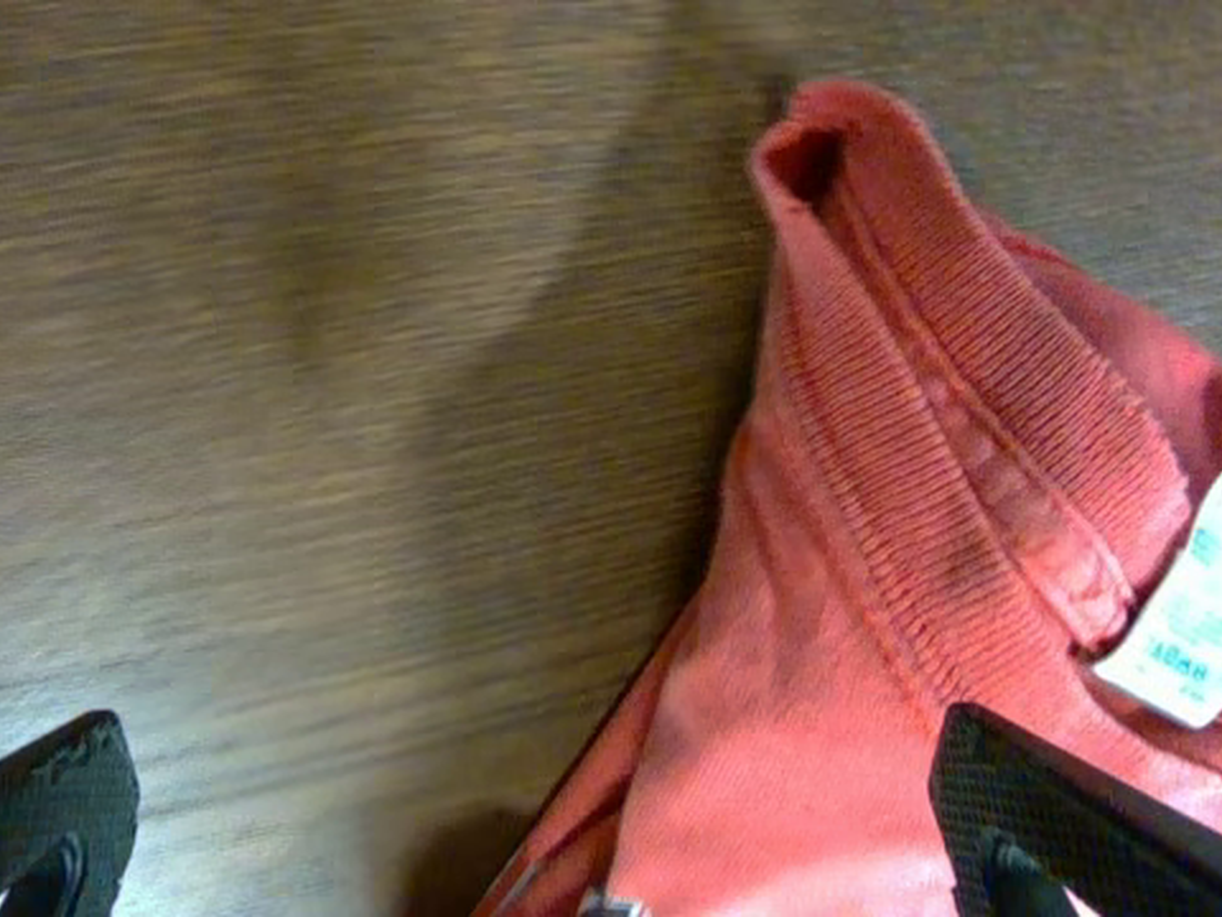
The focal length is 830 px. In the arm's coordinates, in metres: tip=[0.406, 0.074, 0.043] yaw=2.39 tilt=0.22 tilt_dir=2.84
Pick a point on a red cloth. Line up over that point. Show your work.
Red cloth: at (981, 449)
Spot straight below the gripper: (472, 543)
Gap right in the picture ≈ 0.075 m
Gap up in the picture ≈ 0.024 m
Picture right, in the arm's axes = (cos(yaw), sin(yaw)) = (cos(2.39), sin(2.39)) = (-0.731, 0.683)
Picture up, in the arm's axes = (-sin(yaw), cos(yaw)) = (-0.683, -0.731)
Move = gap right × picture right + gap up × picture up = 0.075 × (-0.731, 0.683) + 0.024 × (-0.683, -0.731) = (-0.071, 0.034) m
Target = tip + move = (0.406, 0.074) + (-0.071, 0.034) = (0.335, 0.108) m
Length of the move = √((-0.071)² + 0.034²) = 0.079 m
Lined up already (within 0.02 m)? 0.079 ≥ 0.02, so no
